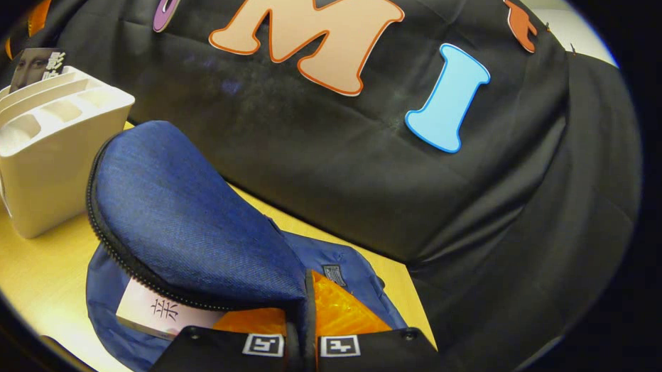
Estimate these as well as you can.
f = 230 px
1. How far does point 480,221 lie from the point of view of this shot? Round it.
approximately 54 centimeters
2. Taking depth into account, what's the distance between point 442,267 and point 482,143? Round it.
approximately 42 centimeters
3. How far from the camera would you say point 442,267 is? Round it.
approximately 59 centimeters
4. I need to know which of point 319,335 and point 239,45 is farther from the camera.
point 239,45
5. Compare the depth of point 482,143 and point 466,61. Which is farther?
point 482,143
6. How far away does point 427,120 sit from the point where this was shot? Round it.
approximately 47 centimeters
